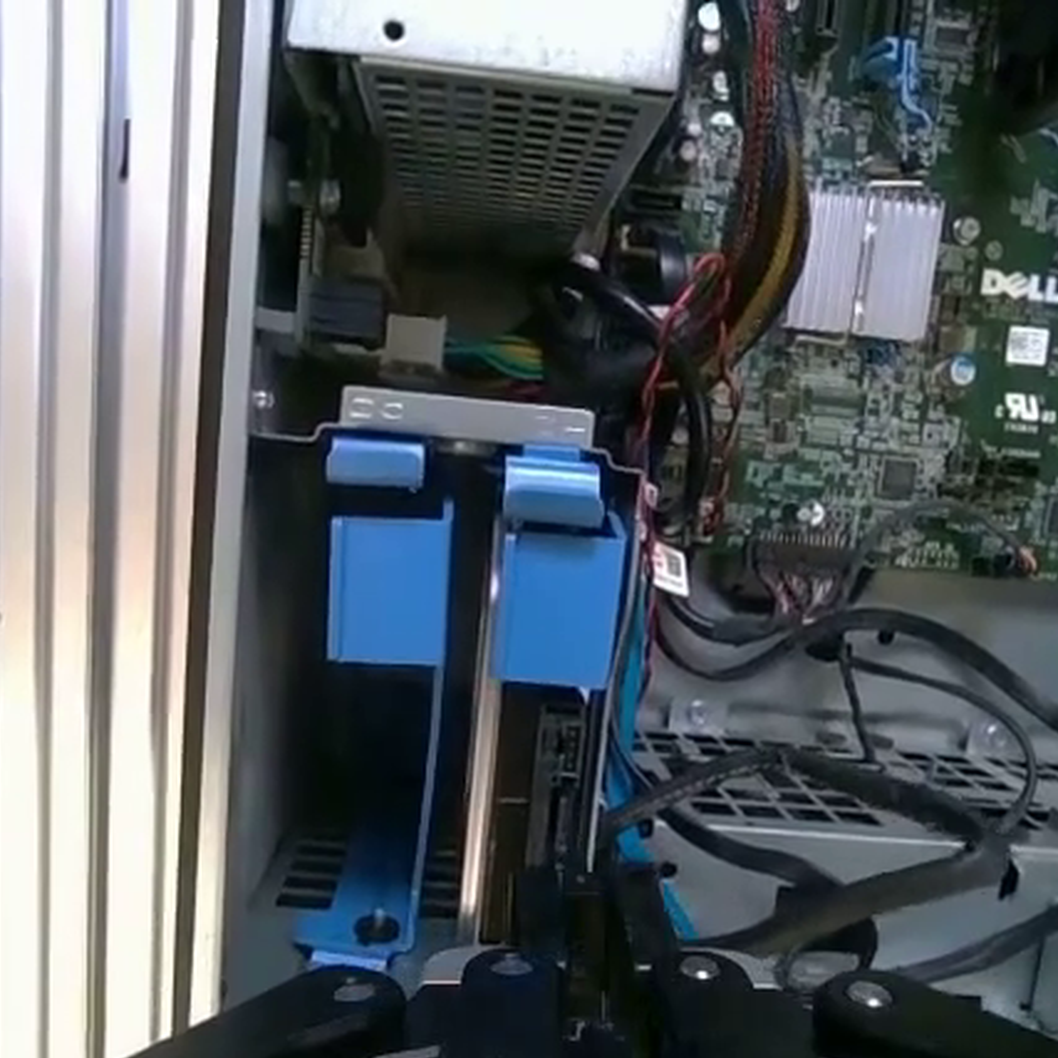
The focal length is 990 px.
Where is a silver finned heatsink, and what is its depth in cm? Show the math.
Pixel: (865, 286)
Endpoints: (855, 333), (876, 186)
Span in pixels = sqrt((876 - 855)^2 + (333 - 186)^2) = 148 px
Actual span ≈ 4.4 cm
Distance from the camera = focal length * actual span / span in pixels = 990 * 4.4 / 148 = 29.4 cm
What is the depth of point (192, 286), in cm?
31.5
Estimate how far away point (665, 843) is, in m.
0.244
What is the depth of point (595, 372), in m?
0.254
